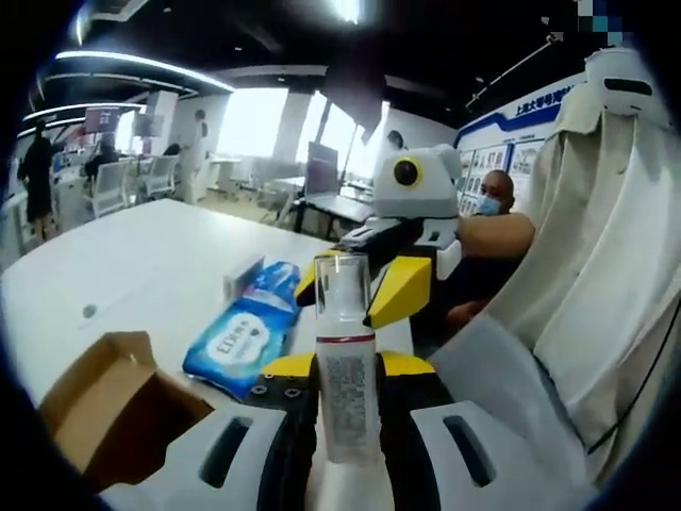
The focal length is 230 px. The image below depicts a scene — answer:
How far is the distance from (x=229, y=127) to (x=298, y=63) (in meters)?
2.236

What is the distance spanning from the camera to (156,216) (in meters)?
0.631

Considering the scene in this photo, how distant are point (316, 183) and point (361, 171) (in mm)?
3571

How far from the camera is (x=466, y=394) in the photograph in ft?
0.830

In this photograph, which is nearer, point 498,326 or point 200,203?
point 498,326

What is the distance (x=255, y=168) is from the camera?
416.2cm

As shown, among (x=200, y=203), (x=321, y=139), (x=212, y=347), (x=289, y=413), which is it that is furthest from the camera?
(x=200, y=203)

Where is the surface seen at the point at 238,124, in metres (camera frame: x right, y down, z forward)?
(-2.511, -2.959, 4.067)

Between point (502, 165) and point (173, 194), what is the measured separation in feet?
15.211

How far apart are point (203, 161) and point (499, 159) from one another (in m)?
4.405

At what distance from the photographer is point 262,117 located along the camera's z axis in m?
4.100

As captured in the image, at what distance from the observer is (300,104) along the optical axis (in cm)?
405.7

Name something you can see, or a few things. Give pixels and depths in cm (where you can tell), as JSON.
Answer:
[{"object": "white table", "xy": [128, 250]}, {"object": "clear capped bottle", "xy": [342, 367]}, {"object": "open cardboard box", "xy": [101, 399]}, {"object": "small carton", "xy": [244, 276], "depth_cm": 38.9}, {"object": "blue wipes pack", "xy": [242, 328], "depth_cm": 29.2}]

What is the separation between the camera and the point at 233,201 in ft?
12.354

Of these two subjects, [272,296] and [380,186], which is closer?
[380,186]

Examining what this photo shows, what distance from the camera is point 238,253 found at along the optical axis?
0.567 metres

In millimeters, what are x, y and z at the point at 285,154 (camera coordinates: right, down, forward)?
(-1360, -2127, 4387)

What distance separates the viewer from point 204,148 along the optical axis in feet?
8.946
